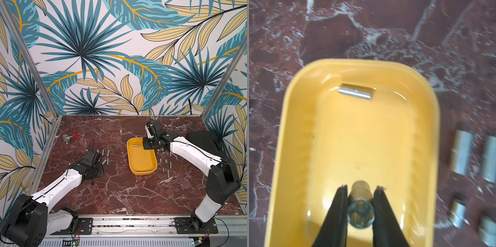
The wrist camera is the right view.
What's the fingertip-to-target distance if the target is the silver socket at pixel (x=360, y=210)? 1.6 cm
